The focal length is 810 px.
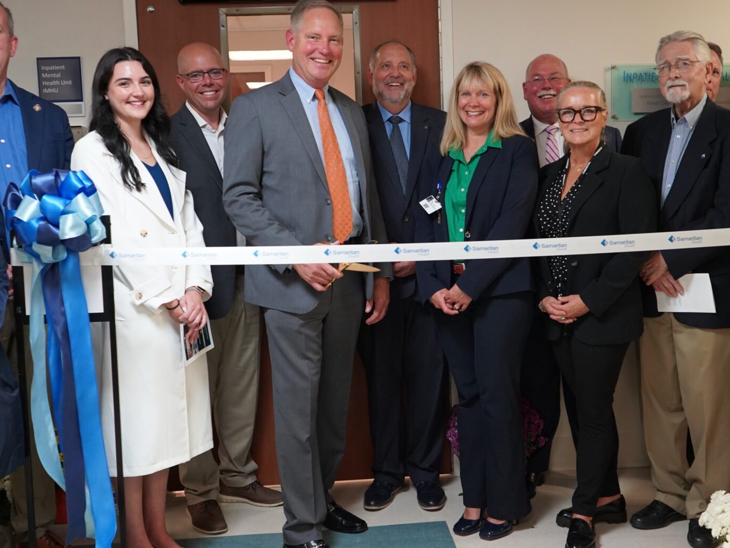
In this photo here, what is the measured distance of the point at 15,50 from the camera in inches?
129

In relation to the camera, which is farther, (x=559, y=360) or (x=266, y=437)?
(x=266, y=437)

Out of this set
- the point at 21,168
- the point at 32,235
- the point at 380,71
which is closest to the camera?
the point at 32,235

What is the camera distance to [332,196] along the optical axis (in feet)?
10.3

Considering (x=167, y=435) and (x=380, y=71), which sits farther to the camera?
(x=380, y=71)

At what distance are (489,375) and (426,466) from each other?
0.80 m

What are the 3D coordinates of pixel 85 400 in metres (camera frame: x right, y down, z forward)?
(-0.93, 0.42, 2.75)

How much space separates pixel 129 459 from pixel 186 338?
1.55 feet

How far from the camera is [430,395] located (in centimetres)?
375

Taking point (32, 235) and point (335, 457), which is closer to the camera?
point (32, 235)

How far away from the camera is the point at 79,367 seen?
2.73m

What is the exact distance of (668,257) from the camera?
125 inches

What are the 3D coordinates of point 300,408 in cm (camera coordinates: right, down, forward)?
(-24, 51, 310)

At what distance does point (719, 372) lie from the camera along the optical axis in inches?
128

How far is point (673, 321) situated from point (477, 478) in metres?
1.04

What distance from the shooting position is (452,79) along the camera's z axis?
407 cm

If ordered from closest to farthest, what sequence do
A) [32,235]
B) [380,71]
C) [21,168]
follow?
[32,235]
[21,168]
[380,71]

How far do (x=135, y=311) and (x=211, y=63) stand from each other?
4.23ft

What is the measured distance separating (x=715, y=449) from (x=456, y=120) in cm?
174

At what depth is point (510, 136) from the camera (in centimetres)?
326

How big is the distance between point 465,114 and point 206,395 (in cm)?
153

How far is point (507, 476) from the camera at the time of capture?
10.6 feet

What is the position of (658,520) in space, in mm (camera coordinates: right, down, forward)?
(1236, 1035, 3369)
